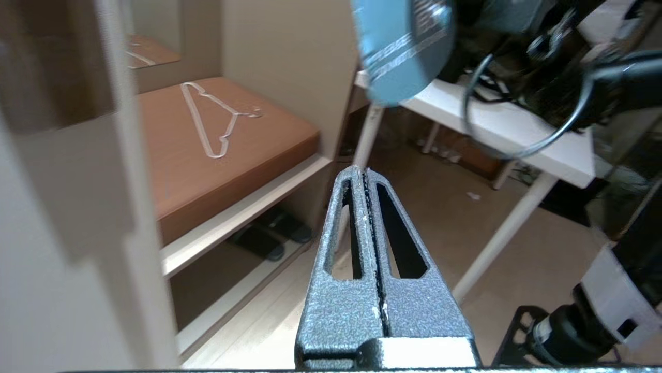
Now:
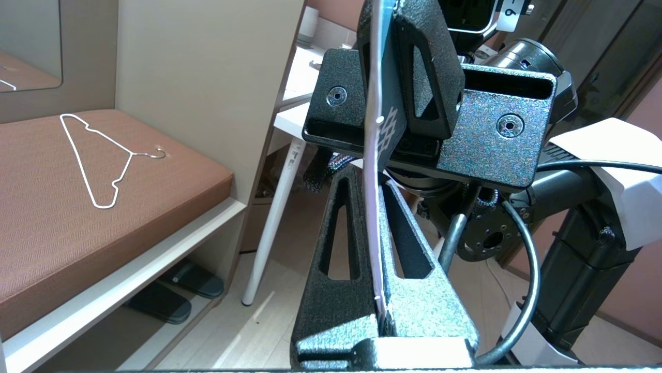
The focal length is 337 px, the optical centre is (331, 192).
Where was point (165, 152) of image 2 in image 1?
[262, 112]
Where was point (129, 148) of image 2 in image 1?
[233, 109]
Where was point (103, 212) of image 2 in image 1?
[215, 161]
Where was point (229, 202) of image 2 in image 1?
[316, 157]
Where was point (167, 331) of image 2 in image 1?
[265, 266]
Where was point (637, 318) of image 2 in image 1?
out of view
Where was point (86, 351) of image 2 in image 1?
[206, 275]
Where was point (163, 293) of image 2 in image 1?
[262, 236]
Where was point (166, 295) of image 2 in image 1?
[264, 237]
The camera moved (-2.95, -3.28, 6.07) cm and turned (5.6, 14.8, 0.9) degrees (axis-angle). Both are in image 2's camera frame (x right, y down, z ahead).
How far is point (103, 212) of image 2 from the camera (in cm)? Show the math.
In image 1: (215, 161)
Lens distortion: small
With the camera's turn undone = (215, 161) rotated by (-5.6, -14.8, -0.9) degrees = (106, 195)
Disparity in y = 195 - 212 = -17 px
Pixels from centre = 195 - 192 = 3 px
Depth = (focal length · move down - pixels from centre · move ahead) / disparity = (337 · (-3.28) - 3 · 6.07) / (-17) = (-1105.36 - 18.21) / (-17) = -1123.57 / (-17) = 66.1 cm
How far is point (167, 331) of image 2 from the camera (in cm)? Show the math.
In image 1: (265, 266)
Lens distortion: small
With the camera's turn undone = (265, 266) rotated by (-5.6, -14.8, -0.9) degrees = (166, 312)
Disparity in y = 312 - 331 = -19 px
Pixels from centre = 312 - 192 = 120 px
Depth = (focal length · move down - pixels from centre · move ahead) / disparity = (337 · (-3.28) - 120 · 6.07) / (-19) = (-1105.36 - 728.4) / (-19) = -1833.76 / (-19) = 96.5 cm
